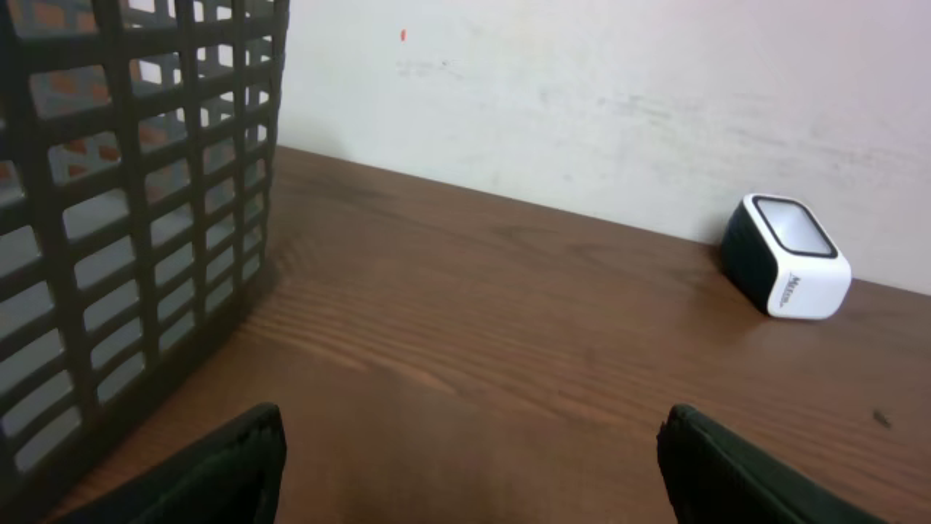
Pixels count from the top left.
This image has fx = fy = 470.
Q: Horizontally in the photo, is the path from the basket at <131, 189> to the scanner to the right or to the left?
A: Right
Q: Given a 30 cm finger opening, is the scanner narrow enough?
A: Yes
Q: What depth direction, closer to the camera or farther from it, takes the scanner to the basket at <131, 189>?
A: Closer
